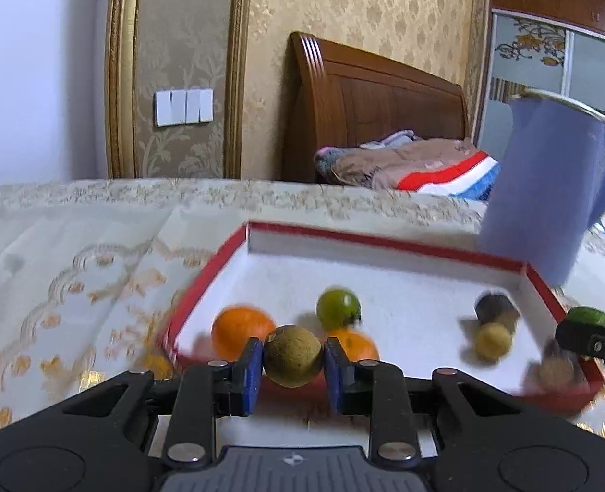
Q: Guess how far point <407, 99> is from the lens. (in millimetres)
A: The camera is 1641 mm from point <407, 99>.
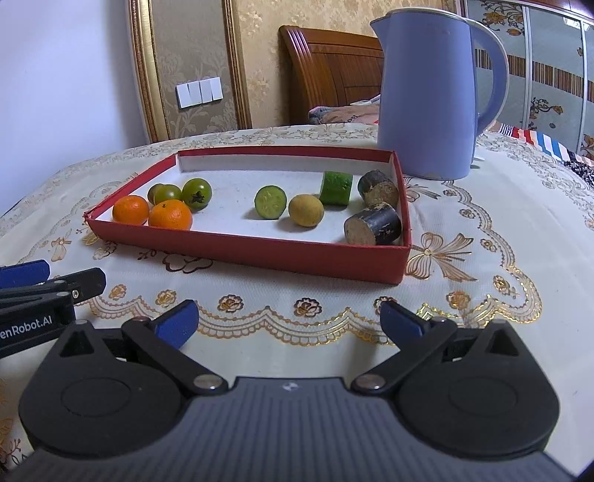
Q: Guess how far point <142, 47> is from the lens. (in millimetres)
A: The camera is 663 mm from point <142, 47>.
